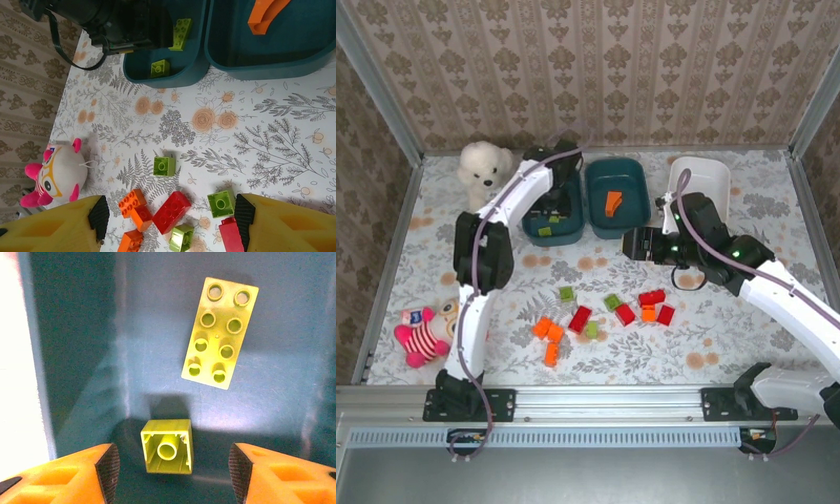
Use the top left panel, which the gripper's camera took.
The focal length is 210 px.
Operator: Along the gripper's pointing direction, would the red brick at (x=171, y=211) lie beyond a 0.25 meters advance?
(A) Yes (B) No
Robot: B
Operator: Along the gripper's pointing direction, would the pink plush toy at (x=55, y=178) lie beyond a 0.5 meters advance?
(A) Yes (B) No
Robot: B
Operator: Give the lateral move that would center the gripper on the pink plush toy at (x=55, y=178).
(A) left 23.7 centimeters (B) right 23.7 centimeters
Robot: A
